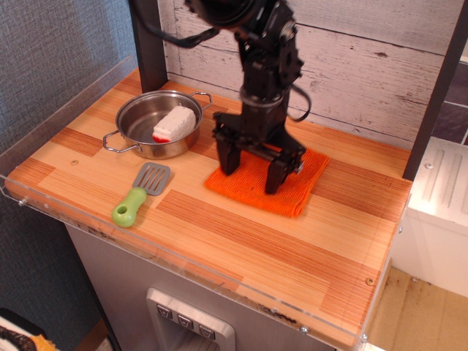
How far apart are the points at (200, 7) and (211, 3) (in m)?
0.014
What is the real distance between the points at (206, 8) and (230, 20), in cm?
1.8
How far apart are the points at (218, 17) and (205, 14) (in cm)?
0.9
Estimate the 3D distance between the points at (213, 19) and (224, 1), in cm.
2.3
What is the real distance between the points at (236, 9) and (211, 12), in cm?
1.7
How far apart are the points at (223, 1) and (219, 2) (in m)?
0.005
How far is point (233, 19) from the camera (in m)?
0.284
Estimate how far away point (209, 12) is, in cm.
28.5
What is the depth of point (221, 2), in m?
0.267
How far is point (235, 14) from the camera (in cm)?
28.0
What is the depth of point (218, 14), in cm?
28.2
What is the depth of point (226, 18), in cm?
28.1
